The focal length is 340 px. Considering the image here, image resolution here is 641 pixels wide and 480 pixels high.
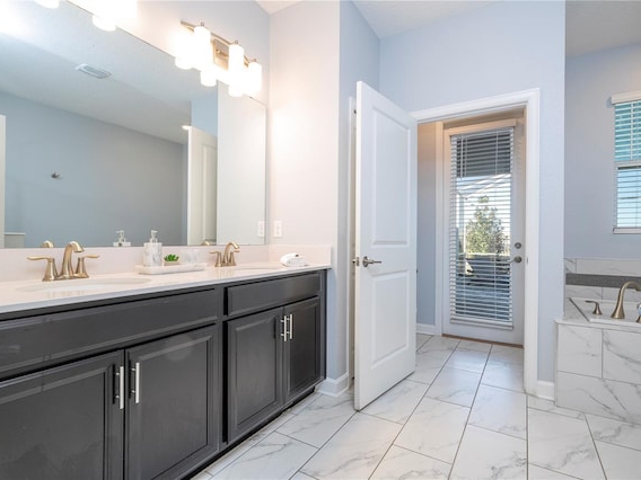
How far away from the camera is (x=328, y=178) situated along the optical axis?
2.28m

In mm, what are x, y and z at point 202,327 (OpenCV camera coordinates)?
(-495, 369, 1462)

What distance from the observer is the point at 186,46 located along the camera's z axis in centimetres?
200

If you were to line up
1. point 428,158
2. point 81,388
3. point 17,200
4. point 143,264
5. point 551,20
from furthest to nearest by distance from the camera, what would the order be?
point 428,158 → point 551,20 → point 143,264 → point 17,200 → point 81,388

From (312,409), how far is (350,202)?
1.36 metres

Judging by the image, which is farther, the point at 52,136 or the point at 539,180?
the point at 539,180

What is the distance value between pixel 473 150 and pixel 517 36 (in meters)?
1.22

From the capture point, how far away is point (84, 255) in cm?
158

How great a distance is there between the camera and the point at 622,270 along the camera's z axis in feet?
9.13

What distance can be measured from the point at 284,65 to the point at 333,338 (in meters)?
1.97

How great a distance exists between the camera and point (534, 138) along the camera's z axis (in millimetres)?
2182

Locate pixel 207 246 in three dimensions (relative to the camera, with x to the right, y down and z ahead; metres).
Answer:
(-0.70, 0.04, 2.15)

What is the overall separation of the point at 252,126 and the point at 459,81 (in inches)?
60.4

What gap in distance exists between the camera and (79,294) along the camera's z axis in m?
1.10

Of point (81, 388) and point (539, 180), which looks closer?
point (81, 388)

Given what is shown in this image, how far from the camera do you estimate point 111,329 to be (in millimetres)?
1165

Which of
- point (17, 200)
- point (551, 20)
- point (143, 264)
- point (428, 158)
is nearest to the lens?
point (17, 200)

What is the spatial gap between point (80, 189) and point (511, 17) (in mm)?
2795

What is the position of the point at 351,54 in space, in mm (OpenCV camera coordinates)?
(221, -1304, 2400)

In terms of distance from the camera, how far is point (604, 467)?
4.97ft

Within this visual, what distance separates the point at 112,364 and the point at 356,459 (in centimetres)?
114

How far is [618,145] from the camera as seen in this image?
2848 millimetres

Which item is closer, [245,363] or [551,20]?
[245,363]
